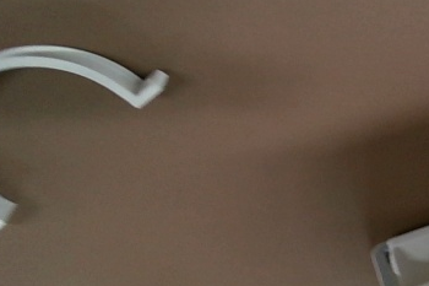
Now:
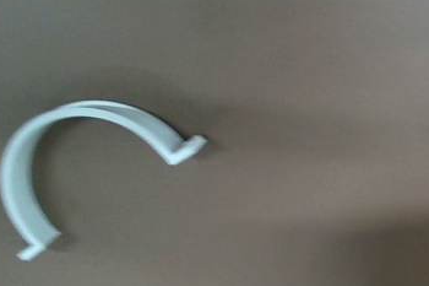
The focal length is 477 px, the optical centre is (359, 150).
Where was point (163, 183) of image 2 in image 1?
[129, 129]
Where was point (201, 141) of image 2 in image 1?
[164, 77]
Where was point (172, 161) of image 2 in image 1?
[137, 104]
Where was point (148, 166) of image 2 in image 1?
[109, 112]
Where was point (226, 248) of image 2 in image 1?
[209, 186]
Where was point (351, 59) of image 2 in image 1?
out of view
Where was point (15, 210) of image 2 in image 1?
out of view
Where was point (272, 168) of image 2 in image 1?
[247, 94]
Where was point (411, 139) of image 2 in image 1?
[388, 41]
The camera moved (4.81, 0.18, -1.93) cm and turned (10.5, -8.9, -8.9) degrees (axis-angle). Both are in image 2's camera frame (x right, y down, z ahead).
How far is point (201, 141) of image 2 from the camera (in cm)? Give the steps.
Match in image 1: (164, 77)
Lens distortion: small
With the camera's turn undone = (164, 77) rotated by (-10.5, 8.9, 8.9) degrees = (254, 144)
Disparity in x = 254 − 201 = 53 px
Pixels from centre = 254 − 359 = -105 px
Depth = (focal length × move right − pixels from centre × move ahead) ÷ disparity = (477 × 4.81 − (-105) × (-1.93)) ÷ 53 = (2294.37 − 202.65) ÷ 53 = 2091.72 ÷ 53 = 39.5 cm
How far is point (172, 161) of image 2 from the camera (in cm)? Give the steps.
Match in image 1: (137, 104)
Lens distortion: small
With the camera's turn undone = (137, 104) rotated by (-10.5, 8.9, 8.9) degrees = (225, 165)
Disparity in x = 225 − 172 = 53 px
Pixels from centre = 225 − 359 = -134 px
Depth = (focal length × move right − pixels from centre × move ahead) ÷ disparity = (477 × 4.81 − (-134) × (-1.93)) ÷ 53 = (2294.37 − 258.62) ÷ 53 = 2035.75 ÷ 53 = 38.4 cm
